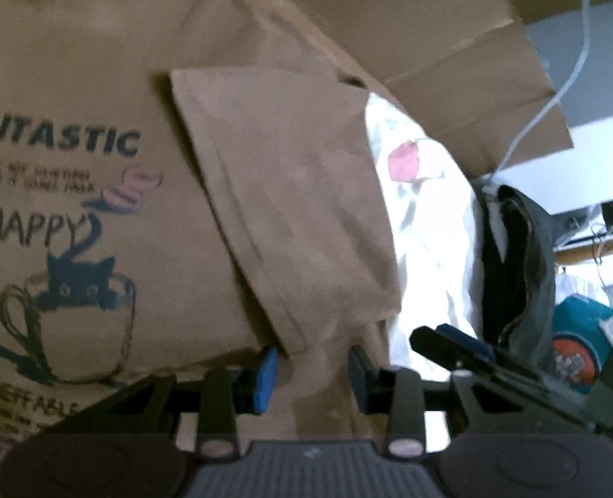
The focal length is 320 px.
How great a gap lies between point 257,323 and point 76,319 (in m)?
0.09

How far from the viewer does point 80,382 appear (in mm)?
101

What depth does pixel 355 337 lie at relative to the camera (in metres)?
0.21

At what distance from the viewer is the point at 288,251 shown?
18.9 cm

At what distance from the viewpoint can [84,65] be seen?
122 millimetres

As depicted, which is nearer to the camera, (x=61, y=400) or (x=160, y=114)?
(x=61, y=400)

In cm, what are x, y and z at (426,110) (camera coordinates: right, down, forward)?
(17.3, -20.6, 41.5)

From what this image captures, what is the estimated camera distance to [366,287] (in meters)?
0.23

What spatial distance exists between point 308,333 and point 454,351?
3.75 inches

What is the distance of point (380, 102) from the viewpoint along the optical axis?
1.099 feet

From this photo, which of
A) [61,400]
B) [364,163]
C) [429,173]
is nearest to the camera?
[61,400]

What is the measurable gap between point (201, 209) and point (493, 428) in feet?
0.51

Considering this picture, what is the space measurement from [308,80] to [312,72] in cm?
1.5

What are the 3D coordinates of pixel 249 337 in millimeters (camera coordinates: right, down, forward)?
(-30, 46, 162)

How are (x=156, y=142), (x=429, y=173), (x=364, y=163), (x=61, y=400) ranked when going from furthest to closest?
(x=429, y=173)
(x=364, y=163)
(x=156, y=142)
(x=61, y=400)

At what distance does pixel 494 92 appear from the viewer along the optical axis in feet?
1.14

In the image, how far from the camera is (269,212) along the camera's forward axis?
0.613ft

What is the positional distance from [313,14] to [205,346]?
15.14 inches

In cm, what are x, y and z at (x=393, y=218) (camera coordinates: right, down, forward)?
(8.0, -2.9, 28.9)

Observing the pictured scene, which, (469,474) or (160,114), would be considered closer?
(469,474)

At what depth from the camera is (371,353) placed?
0.22m

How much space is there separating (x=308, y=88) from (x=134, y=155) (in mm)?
152

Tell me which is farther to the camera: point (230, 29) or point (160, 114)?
point (230, 29)
